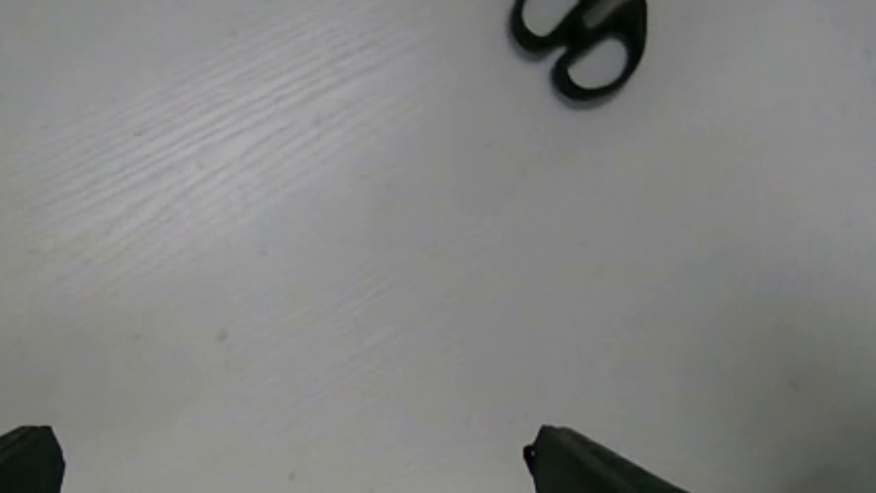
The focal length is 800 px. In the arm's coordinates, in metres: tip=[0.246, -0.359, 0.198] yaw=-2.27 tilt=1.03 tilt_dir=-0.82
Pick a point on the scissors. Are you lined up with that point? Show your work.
Scissors: at (611, 11)
Where the gripper would land, going straight down: (231, 450)
Offset right in the image ≈ 0.171 m
Offset up in the image ≈ 0.199 m
Image right, in the arm's axes = (cos(yaw), sin(yaw)) = (cos(-2.27), sin(-2.27)) = (-0.644, -0.765)
Image up, in the arm's axes = (-sin(yaw), cos(yaw)) = (0.765, -0.644)
Move = offset right × image right + offset up × image up = 0.171 × (-0.644, -0.765) + 0.199 × (0.765, -0.644) = (0.042, -0.259) m
Target = tip + move = (0.246, -0.359) + (0.042, -0.259) = (0.288, -0.618) m
Length of the move = √(0.042² + (-0.259)²) = 0.262 m
Lined up (within 0.02 m)? 0.262 ≥ 0.02, so no
